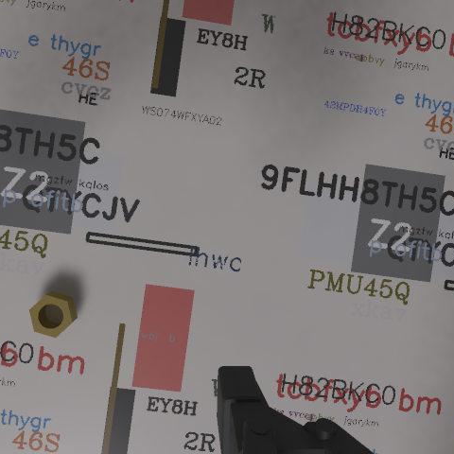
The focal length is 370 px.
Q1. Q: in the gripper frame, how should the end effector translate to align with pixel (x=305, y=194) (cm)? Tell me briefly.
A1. The offset is 11.0 cm right and 4.7 cm up.

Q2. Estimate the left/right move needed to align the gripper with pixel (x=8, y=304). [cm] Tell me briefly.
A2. That's 4.8 cm left.

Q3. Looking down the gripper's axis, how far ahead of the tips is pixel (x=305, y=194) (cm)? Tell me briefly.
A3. About 10.0 cm, forward only.

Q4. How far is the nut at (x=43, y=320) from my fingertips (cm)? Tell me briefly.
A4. Estimated at 8.4 cm.

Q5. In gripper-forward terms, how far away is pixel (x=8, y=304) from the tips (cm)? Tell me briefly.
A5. 8.5 cm.

